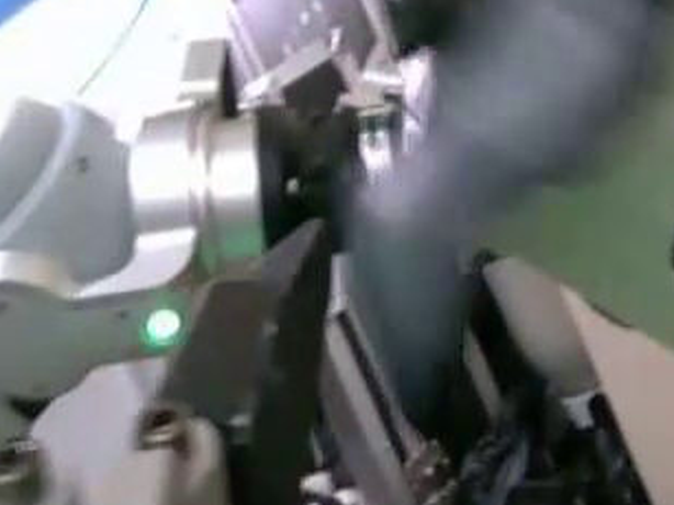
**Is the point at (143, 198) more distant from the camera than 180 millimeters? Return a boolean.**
true

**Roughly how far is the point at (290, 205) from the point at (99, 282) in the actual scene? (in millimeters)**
~86 millimeters

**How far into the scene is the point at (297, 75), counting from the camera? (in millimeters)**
~1243 millimeters

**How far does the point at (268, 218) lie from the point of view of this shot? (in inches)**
~13.0 inches

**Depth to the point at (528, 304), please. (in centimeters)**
~115.3 centimeters

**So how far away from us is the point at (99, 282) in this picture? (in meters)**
~0.324 meters

